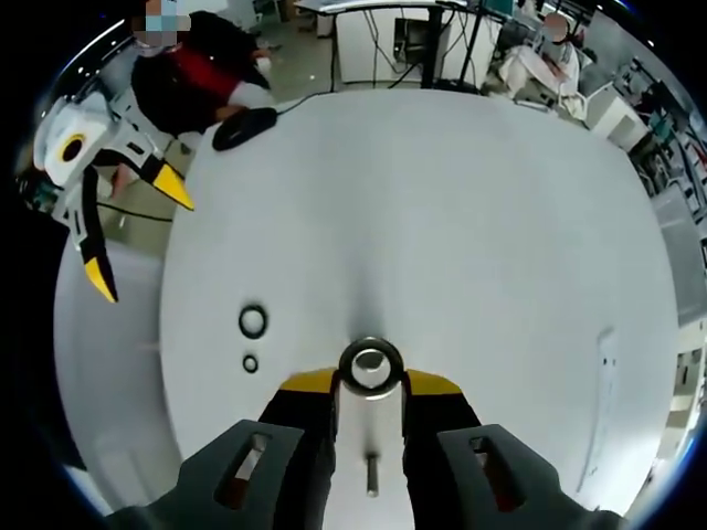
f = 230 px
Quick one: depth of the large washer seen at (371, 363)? 13.0 cm
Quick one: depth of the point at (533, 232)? 22.5 cm
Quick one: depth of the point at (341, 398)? 18.6 cm
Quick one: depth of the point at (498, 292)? 20.7 cm
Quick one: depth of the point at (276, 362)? 19.6 cm
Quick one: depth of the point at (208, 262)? 22.8 cm
